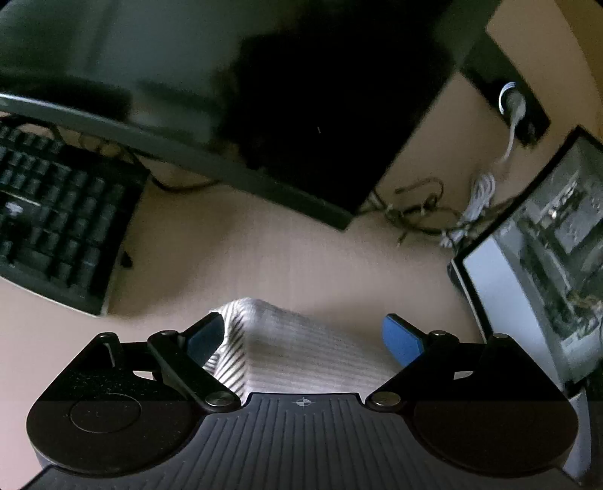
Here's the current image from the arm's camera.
- Find the depth of the spot at pixel <534, 148>.
- 395 mm
- What depth would a depth sensor at the camera report for the spot at pixel <90, 71>?
- 126 mm
- How far is it from the dark monitor at <226, 113> over to the tan desk at <286, 260>?
- 178 mm
- Given the dark monitor at <226, 113> and the tan desk at <286, 260>, return the one farther from the camera.
- the tan desk
- How far off is the spot at pixel <120, 201> from whoever took this picture?
- 186 mm
- What's the camera depth reading for the spot at pixel <263, 187>?
- 206 mm
- Could you estimate how far the spot at pixel <193, 158> is from the camera?
- 185 mm
